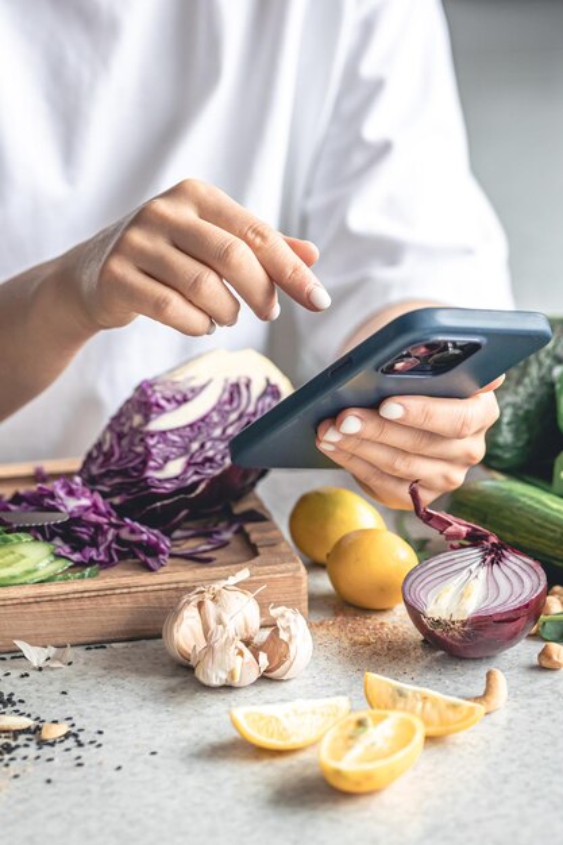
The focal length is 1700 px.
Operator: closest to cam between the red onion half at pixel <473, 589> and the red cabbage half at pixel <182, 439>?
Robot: The red onion half is nearer.
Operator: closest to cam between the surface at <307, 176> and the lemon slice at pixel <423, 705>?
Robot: The lemon slice at pixel <423, 705> is nearer.
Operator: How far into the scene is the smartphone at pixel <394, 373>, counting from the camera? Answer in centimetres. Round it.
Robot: Close to 81 cm.
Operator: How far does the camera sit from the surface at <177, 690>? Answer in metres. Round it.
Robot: Around 0.79 m.
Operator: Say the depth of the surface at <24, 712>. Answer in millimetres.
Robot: About 779 mm from the camera.
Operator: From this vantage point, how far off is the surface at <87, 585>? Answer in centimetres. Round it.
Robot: 84 cm, roughly.
